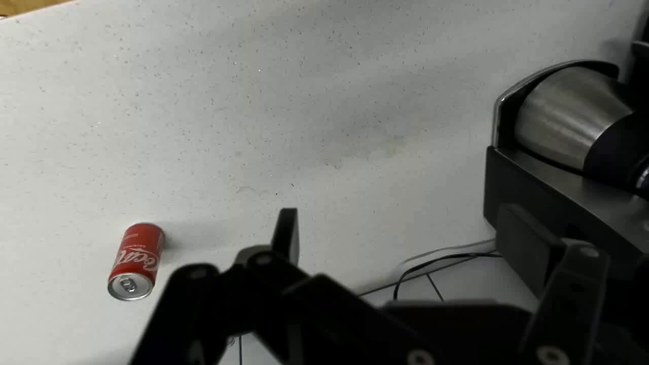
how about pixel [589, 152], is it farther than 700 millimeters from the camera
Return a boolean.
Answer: false
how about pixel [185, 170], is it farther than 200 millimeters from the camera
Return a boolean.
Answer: true
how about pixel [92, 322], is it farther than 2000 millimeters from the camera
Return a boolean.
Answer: false
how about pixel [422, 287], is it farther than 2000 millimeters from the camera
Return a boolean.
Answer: false
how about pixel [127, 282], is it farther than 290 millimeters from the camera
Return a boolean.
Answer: true
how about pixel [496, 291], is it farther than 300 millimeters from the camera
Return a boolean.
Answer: true
